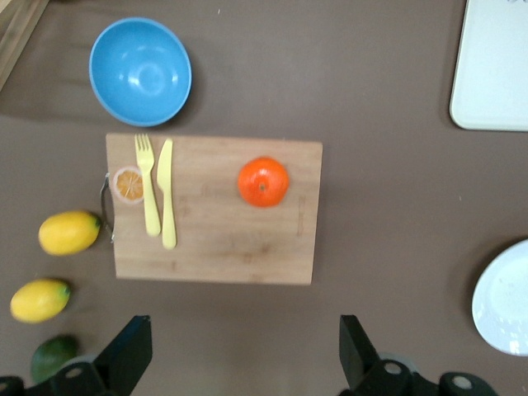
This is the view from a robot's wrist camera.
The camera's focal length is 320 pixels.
What is the up/down distance the TCP must travel in the tool frame to align with the orange near [262, 177]? Roughly is fine. Answer in a sentence.
Answer: In tool coordinates, the vertical delta from the gripper's pointing axis to the orange near [262, 177] is 70 mm up.
Tell me the along-axis distance from the gripper's tips to the yellow knife near [169, 239]. Roughly is fine. Answer in a sentence.
Answer: The axial distance from the jaws to the yellow knife near [169, 239] is 349 mm.
What's the forward offset of the orange near [262, 177] from the fingertips along the tool axis? Roughly is fine. Answer in a sentence.
Answer: The approach depth from the fingertips to the orange near [262, 177] is about 287 mm.
how far to the wooden cutting board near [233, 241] from the fingertips
Roughly is fine. Answer in a sentence.
Answer: The gap between the jaw tips and the wooden cutting board is about 360 mm.
Relative to the TCP, is the yellow knife near [169, 239] off to the right? Write 1 for yes and 0 for no.
Answer: 0
